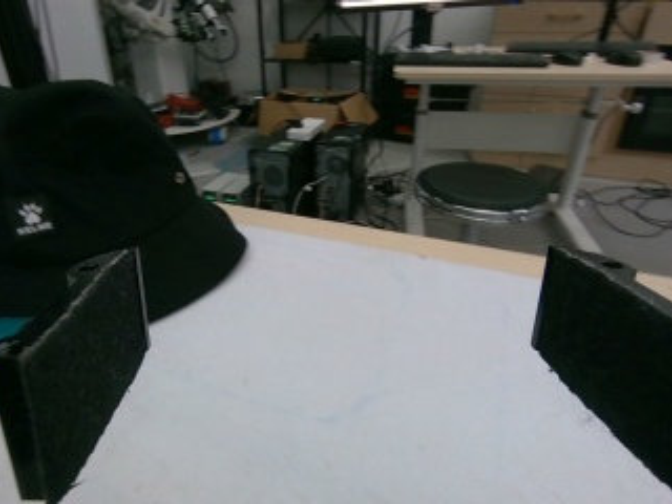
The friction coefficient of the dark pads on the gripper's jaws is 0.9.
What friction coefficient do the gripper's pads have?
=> The pads have a friction coefficient of 0.9.
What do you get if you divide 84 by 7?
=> It's 12
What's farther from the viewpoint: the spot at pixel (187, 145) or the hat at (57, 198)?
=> spot at pixel (187, 145)
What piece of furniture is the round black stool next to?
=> A light-topped desk
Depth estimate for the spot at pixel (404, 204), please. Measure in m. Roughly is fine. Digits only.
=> 2.05
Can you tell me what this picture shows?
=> A gripper's two dark jaws reach over a white-covered table with a black bucket hat on the left, in a cluttered workshop or lab with a stool, a desk and shelving behind.
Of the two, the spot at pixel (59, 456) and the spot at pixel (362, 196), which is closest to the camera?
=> spot at pixel (59, 456)
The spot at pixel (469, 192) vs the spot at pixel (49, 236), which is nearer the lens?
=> spot at pixel (49, 236)
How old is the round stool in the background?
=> The photo doesn't show how old the stool is.
